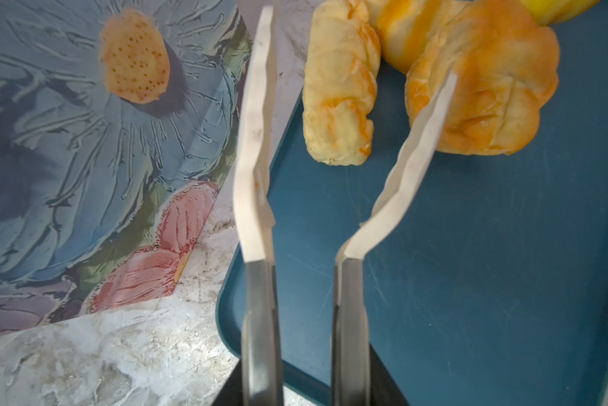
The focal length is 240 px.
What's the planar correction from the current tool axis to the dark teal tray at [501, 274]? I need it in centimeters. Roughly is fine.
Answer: It's 14cm to the right and 3cm down in the gripper's frame.
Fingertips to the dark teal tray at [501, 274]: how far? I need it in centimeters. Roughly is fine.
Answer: My estimate: 17cm.
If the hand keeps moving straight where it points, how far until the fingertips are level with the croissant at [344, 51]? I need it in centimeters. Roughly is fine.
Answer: Estimated 12cm.
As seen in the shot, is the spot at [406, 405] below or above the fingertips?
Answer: In the shot, the spot at [406, 405] is below the fingertips.
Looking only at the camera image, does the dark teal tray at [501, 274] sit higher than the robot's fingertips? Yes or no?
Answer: Yes.
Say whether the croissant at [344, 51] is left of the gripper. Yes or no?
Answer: no
